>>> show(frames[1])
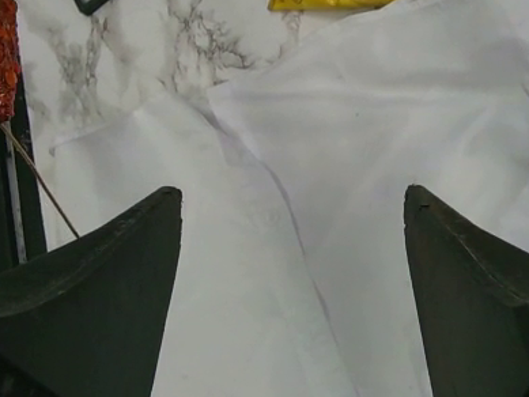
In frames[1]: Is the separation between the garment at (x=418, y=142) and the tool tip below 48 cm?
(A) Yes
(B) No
(A) Yes
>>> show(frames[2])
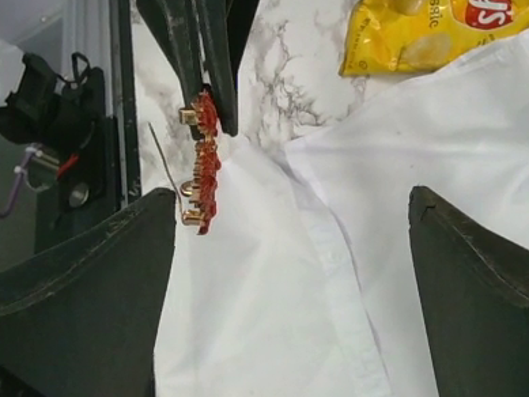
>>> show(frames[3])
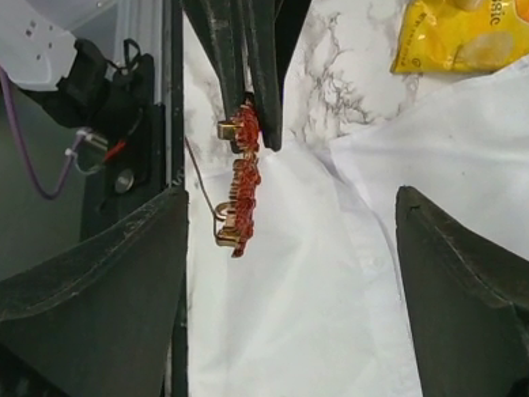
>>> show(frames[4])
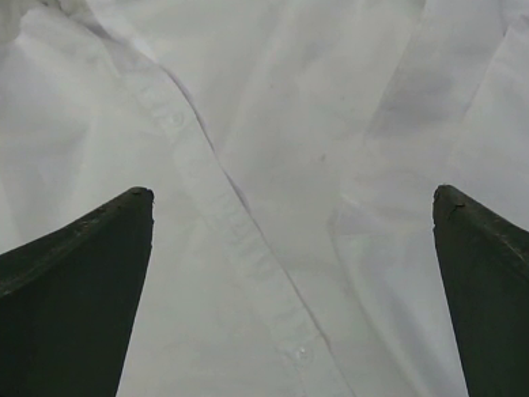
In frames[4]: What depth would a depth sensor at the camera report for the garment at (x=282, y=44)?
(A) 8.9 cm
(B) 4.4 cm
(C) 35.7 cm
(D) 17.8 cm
(C) 35.7 cm
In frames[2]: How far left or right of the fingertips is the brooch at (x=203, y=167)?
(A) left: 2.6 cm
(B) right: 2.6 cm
(A) left: 2.6 cm
